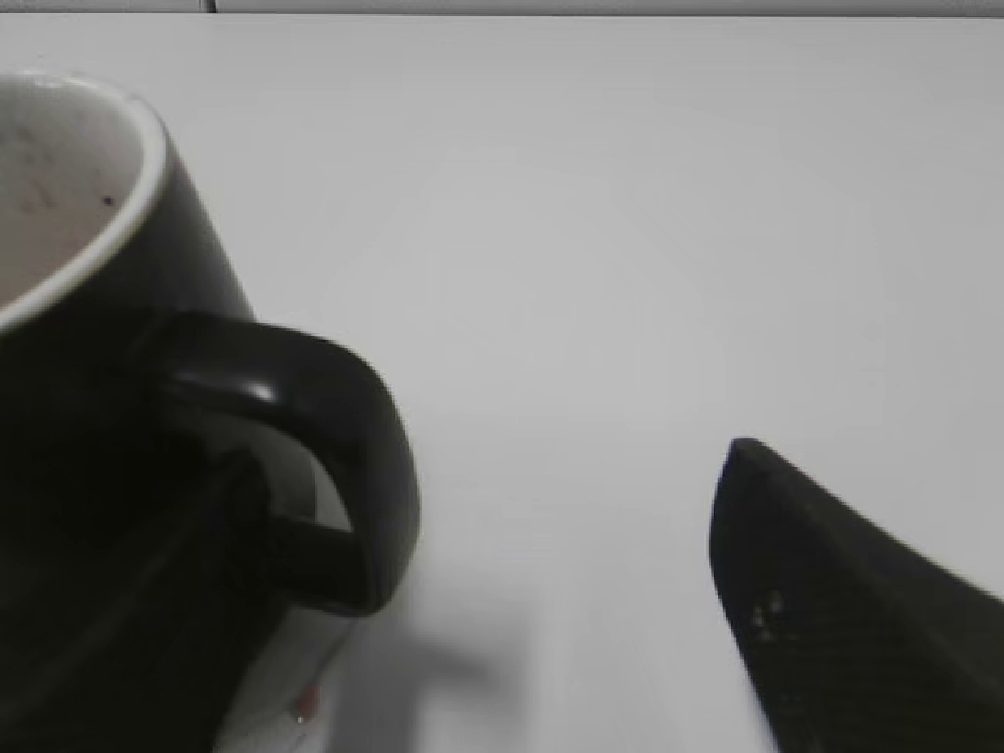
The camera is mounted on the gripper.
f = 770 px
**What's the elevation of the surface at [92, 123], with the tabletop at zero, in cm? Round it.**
roughly 8 centimetres

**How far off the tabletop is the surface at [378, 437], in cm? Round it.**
roughly 7 centimetres

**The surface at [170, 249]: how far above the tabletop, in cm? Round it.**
roughly 8 centimetres

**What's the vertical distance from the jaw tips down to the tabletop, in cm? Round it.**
roughly 4 centimetres

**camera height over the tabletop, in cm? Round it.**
roughly 14 centimetres

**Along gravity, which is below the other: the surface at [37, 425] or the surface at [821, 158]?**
the surface at [821, 158]

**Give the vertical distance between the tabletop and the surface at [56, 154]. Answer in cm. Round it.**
roughly 7 centimetres

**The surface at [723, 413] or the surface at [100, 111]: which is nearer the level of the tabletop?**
the surface at [723, 413]

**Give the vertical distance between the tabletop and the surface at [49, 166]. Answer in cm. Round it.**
roughly 7 centimetres

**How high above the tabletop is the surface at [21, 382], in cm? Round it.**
roughly 8 centimetres

